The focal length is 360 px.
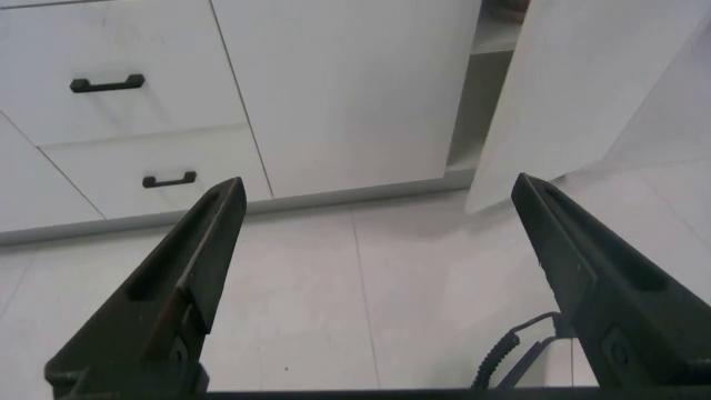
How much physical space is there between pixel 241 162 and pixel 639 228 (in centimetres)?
92.6

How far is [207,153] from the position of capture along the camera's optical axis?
67.6cm

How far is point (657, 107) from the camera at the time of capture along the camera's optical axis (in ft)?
3.733

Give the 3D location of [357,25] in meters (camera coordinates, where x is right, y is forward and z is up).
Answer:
(0.008, 0.532, 0.263)

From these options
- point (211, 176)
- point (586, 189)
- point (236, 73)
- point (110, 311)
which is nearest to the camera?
point (110, 311)

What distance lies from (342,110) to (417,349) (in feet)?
1.517

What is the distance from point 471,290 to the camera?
759 mm

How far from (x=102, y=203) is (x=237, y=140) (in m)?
0.334

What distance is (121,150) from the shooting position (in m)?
0.648

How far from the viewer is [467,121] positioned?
2.522ft

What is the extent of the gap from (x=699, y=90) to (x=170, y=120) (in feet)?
5.179

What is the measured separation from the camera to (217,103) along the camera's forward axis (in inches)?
23.59

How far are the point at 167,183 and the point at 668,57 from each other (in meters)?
0.944

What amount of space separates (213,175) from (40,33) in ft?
1.053

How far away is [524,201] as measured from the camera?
0.125m

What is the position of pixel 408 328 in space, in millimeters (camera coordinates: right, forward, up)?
(110, 710, -241)

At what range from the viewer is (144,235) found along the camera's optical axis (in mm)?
870

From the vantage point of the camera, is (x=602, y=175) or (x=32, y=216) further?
(x=602, y=175)

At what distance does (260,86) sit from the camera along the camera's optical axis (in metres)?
0.585

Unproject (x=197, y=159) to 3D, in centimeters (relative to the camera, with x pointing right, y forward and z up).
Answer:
(-29.0, 68.3, 8.5)

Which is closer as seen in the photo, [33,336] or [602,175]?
[33,336]

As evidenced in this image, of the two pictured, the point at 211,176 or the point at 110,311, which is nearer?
the point at 110,311

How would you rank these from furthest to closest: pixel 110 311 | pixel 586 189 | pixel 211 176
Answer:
1. pixel 586 189
2. pixel 211 176
3. pixel 110 311
